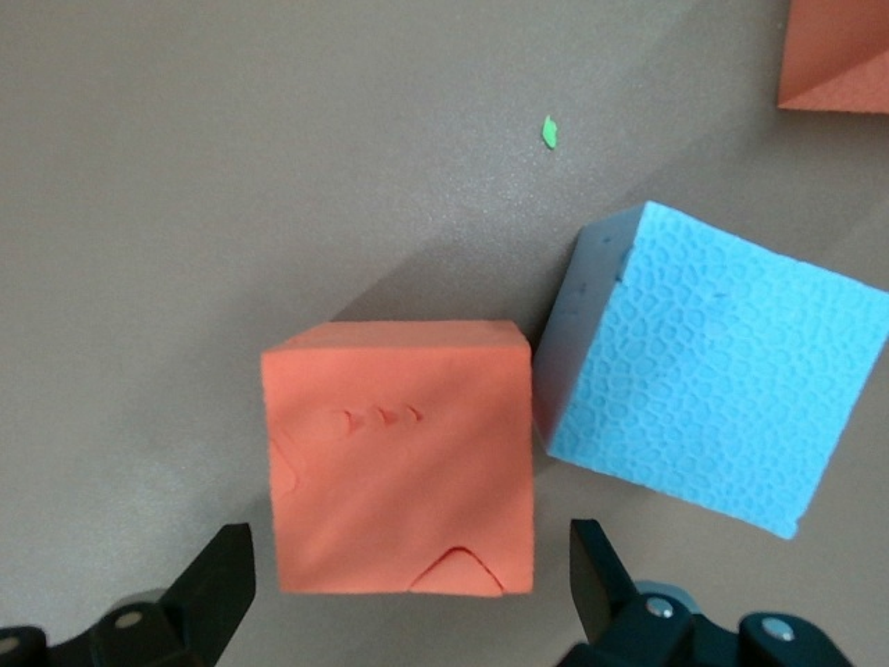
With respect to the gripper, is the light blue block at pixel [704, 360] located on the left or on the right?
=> right
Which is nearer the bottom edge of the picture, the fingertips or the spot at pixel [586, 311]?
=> the fingertips
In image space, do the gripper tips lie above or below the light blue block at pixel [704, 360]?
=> below
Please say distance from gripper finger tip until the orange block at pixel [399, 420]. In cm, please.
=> 5.7
